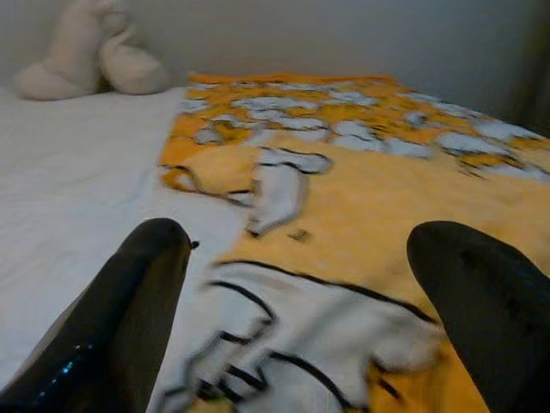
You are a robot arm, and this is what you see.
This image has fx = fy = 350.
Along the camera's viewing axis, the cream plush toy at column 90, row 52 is 1.106 m out.
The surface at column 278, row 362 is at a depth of 0.262 m.
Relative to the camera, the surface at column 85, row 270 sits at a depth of 0.370 m.
